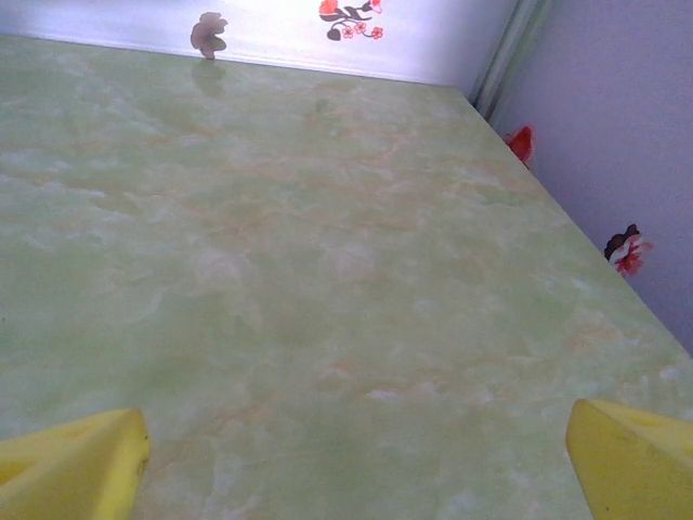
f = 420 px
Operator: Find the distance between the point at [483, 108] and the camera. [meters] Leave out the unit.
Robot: 0.497
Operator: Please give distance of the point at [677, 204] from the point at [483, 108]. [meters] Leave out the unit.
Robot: 0.244
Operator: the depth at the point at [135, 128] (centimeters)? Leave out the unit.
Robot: 30.3
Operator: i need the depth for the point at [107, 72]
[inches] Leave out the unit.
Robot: 13.8
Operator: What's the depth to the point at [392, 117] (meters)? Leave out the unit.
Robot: 0.406
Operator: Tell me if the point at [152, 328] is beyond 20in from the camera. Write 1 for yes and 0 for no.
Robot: 0
